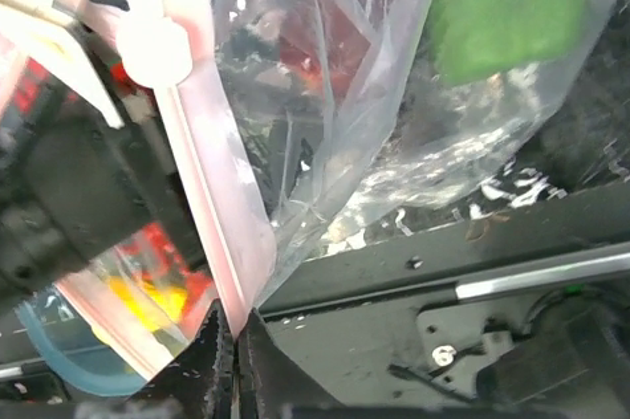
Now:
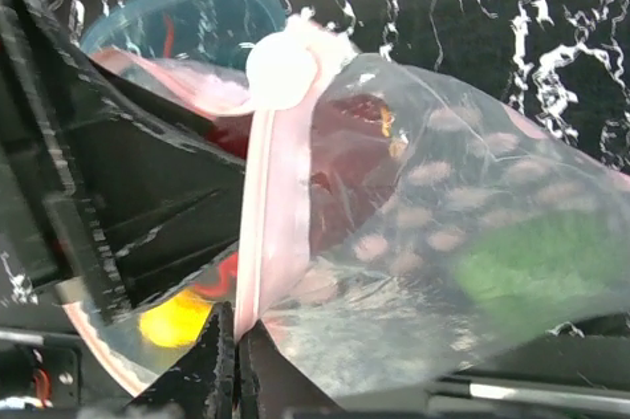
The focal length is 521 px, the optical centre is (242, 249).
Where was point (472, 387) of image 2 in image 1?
[459, 290]
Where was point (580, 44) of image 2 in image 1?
out of view
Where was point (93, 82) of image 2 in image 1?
moved
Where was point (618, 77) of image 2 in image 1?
out of view
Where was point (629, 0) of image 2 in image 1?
out of view
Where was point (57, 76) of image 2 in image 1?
moved
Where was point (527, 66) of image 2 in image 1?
out of view
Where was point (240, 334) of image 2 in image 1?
on the gripper
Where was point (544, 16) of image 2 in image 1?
out of view
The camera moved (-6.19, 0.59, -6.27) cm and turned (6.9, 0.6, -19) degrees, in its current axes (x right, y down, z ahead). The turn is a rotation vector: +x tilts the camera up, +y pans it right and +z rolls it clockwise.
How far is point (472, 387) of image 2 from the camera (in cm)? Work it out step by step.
Match in image 1: (459, 290)
Lens distortion: small
Corrected for the turn = (459, 290) rotated by (-6.9, -0.6, 19) degrees = (422, 422)
Disparity in x = 422 - 472 = -50 px
Pixels from centre = 422 - 242 = 180 px
Depth = (focal length · move right - pixels from centre · move ahead) / disparity = (521 · (-6.19) - 180 · (-6.27)) / (-50) = (-3224.99 - (-1128.6)) / (-50) = -2096.39 / (-50) = 41.9 cm
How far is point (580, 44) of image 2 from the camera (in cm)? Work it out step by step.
Match in image 1: out of view, so can't triangulate
Depth ≈ 37.8 cm
